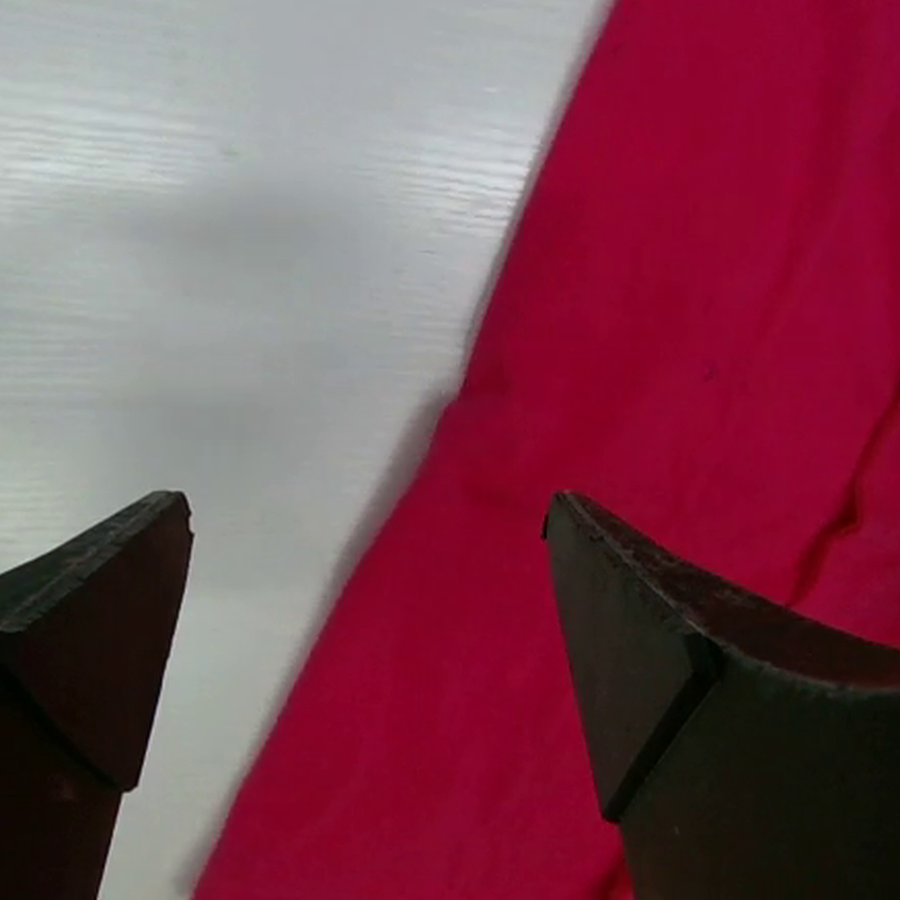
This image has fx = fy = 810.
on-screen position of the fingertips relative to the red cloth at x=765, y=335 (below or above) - Below
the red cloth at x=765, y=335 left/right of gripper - Right
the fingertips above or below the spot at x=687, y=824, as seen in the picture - Above
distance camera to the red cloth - 11.4 inches
